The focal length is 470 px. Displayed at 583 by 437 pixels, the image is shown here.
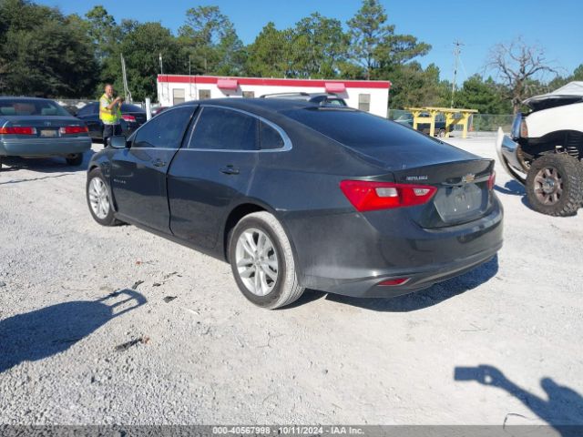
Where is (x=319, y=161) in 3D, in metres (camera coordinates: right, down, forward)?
(0.19, -0.39, 3.21)

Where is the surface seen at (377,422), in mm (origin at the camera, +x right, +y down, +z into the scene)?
(438, 1041, 2402)

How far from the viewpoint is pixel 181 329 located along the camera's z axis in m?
3.32

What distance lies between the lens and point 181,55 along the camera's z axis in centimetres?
5997

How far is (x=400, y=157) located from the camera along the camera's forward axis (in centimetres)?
323

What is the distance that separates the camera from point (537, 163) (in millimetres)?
6859

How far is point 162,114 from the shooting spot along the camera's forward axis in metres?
4.85

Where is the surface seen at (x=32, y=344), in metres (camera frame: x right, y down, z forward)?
(-1.68, 0.82, 3.06)

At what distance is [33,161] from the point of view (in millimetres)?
11328

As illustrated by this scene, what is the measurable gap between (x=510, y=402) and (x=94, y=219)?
204 inches

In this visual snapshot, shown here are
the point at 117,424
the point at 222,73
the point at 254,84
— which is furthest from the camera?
the point at 222,73

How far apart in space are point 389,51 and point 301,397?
69.3 meters

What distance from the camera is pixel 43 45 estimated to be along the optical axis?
48.2 meters

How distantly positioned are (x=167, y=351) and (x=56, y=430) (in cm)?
82

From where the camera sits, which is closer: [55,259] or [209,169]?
[209,169]

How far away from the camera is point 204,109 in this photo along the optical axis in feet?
14.2

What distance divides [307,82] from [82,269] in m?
30.3

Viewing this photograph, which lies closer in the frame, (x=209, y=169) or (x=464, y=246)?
(x=464, y=246)

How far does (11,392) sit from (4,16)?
60313 mm

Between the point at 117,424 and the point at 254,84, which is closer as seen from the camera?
the point at 117,424

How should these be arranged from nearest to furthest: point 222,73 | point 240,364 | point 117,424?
point 117,424 < point 240,364 < point 222,73

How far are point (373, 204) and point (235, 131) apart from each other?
1.52 metres

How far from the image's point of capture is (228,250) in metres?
3.88
